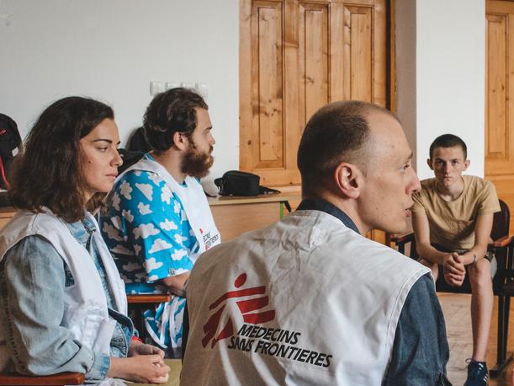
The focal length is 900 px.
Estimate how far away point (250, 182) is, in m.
5.574
